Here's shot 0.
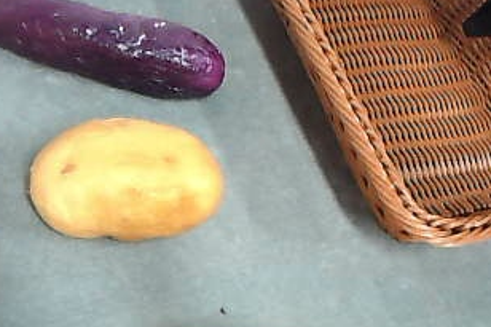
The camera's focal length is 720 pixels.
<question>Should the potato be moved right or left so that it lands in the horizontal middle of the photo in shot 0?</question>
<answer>Right.</answer>
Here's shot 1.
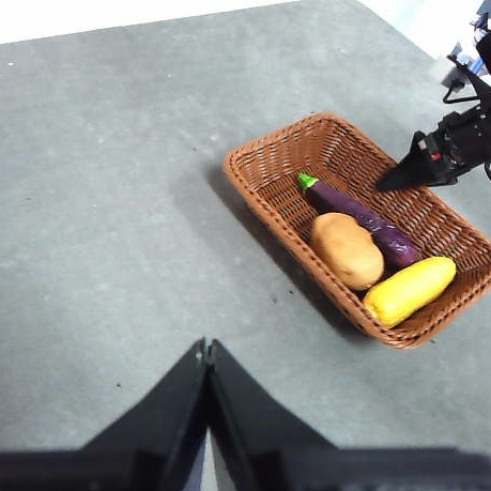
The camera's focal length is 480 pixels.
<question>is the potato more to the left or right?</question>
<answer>Right.</answer>
